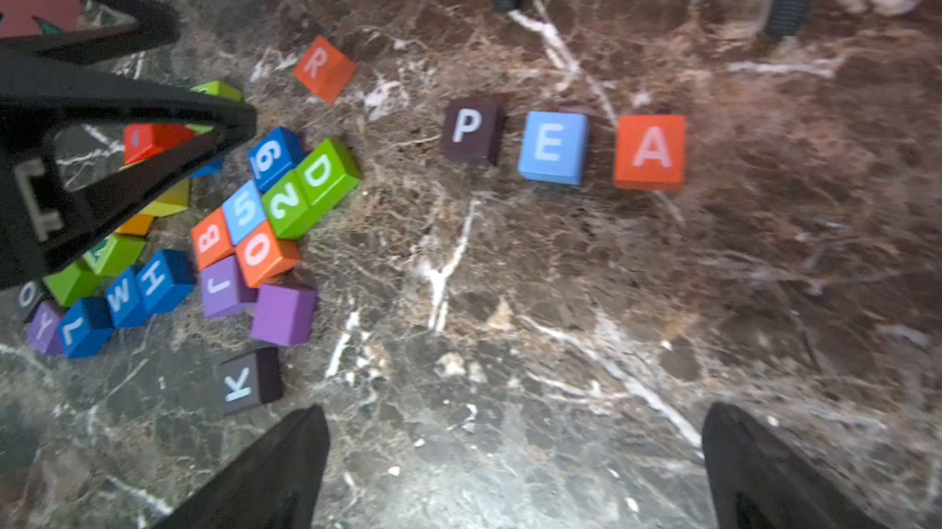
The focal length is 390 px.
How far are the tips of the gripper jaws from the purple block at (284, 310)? 18.6 centimeters.
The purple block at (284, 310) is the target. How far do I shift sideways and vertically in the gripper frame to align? Left: 13.2 centimeters, down: 6.3 centimeters.
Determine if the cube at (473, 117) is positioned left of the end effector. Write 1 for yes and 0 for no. 1
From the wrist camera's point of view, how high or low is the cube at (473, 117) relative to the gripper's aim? Up: 3.5 centimeters.
